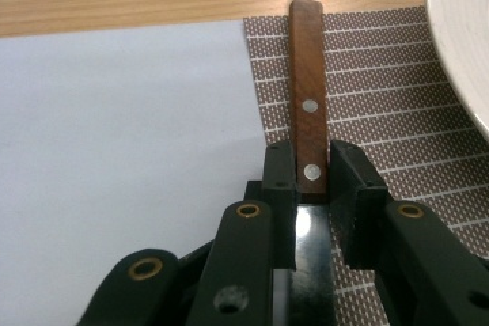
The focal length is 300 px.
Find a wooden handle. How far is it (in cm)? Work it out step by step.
Pixel: (307, 112)
Edges: (291, 101), (325, 101)
Size in the image = 325 - 291 = 34 px
True size ≈ 1.2 cm
Depth = focal length * true size / size in the image = 300 * 1.2 / 34 = 10.6 cm
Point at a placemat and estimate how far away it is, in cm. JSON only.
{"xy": [398, 113], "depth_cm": 12.8}
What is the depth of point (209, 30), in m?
0.143
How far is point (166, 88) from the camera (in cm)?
12.8
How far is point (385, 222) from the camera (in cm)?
7.3
